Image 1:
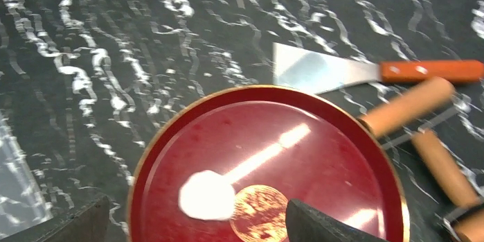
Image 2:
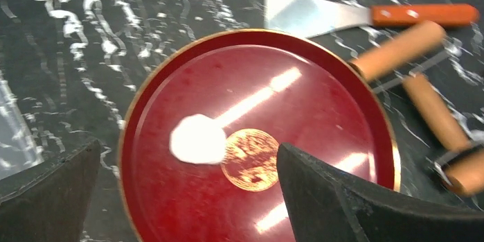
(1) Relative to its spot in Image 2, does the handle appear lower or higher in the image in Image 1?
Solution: lower
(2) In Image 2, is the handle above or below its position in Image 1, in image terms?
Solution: above
